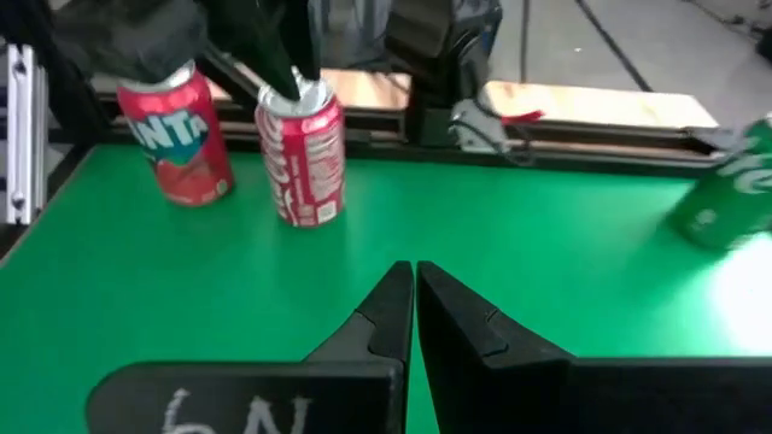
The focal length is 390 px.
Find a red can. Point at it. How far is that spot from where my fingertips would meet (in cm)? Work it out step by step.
Where the fingertips would meet: at (422, 280), depth ≈ 10.9 cm
Red can: at (179, 136), depth ≈ 29.9 cm
Ahead = object depth - fingertip depth = 29.9 - 10.9 = 19.0 cm
Right of the fingertips ≈ -16.7 cm
Down from the fingertips ≈ -7.8 cm
Distance = √(ahead² + right² + down²) = √(19.0² + (-16.7)² + (-7.8)²) = 26.5 cm
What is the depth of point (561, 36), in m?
2.613
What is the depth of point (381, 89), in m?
0.511
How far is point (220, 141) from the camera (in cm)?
33.9
